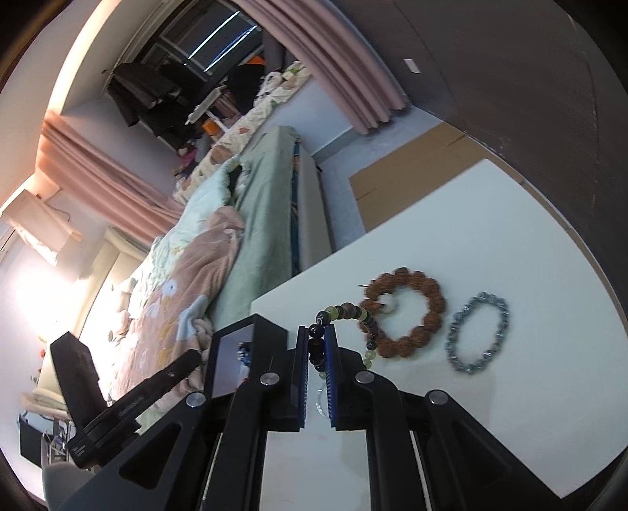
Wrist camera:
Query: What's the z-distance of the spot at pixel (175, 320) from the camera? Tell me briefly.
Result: Maybe 0.465 metres.
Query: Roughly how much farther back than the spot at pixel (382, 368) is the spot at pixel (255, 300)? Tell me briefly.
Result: That's about 0.209 metres.
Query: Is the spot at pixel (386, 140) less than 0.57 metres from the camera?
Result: No
